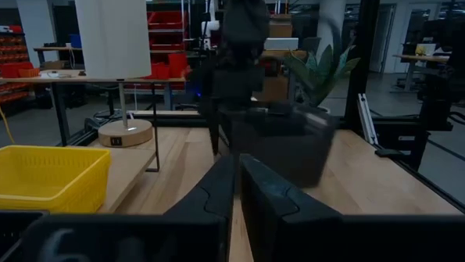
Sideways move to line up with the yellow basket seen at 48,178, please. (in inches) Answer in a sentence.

I need to move sideways to line up with the yellow basket seen at 48,178, and the move is 9.6 inches to the left.

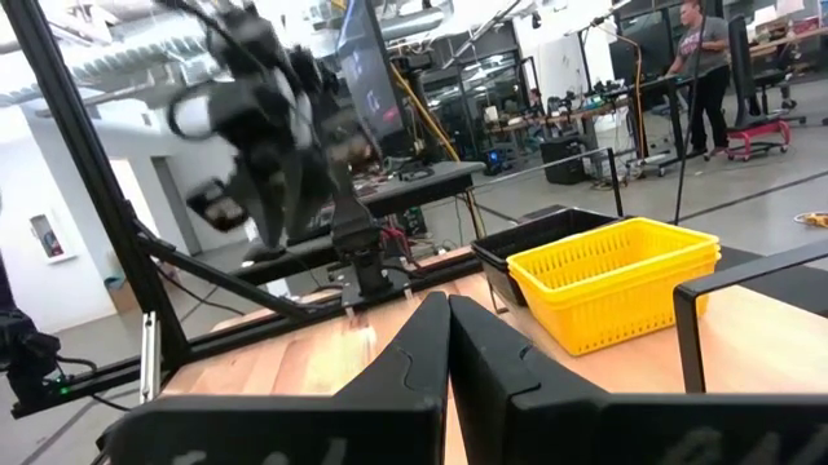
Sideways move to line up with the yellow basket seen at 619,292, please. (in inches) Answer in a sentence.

I need to move sideways to line up with the yellow basket seen at 619,292, and the move is 7.1 inches to the right.

